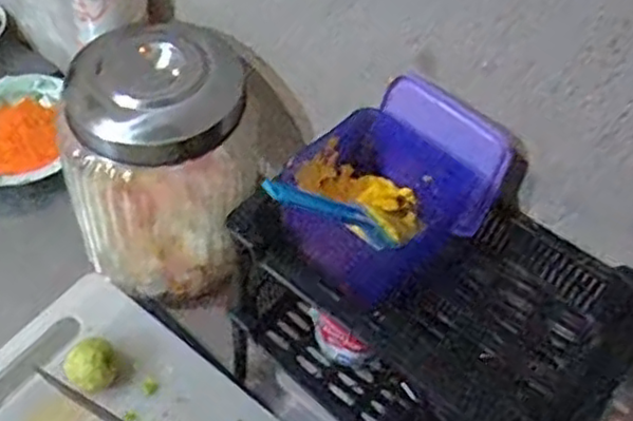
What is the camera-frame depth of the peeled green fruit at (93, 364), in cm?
74.8
